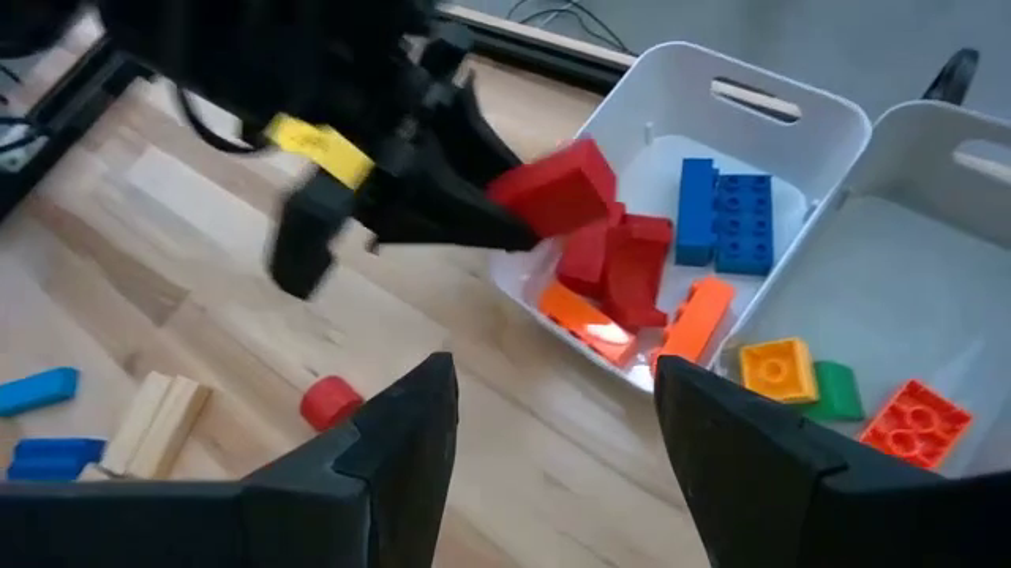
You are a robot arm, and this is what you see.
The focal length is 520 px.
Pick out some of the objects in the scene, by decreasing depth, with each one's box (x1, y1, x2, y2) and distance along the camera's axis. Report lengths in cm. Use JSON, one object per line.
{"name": "blue block", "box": [0, 368, 79, 417], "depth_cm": 42.3}
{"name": "wooden block", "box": [101, 372, 172, 475], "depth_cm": 39.7}
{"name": "blue block", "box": [13, 437, 106, 462], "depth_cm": 39.1}
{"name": "wooden block", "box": [126, 377, 210, 480], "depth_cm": 37.5}
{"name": "white plastic bin", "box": [491, 43, 870, 391], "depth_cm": 36.2}
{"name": "red toy brick", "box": [300, 376, 363, 432], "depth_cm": 35.2}
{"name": "blue block", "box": [716, 175, 774, 276], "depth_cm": 31.7}
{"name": "orange block", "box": [539, 281, 635, 366], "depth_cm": 31.6}
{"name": "blue block", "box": [675, 158, 717, 267], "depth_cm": 31.5}
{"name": "white plastic bin", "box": [717, 101, 1011, 476], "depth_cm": 30.9}
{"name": "orange block", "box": [652, 276, 735, 368], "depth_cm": 29.6}
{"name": "yellow toy brick", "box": [739, 338, 818, 404], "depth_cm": 28.5}
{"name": "green block", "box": [801, 361, 866, 421], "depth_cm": 27.9}
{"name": "red toy brick", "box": [859, 380, 972, 469], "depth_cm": 25.9}

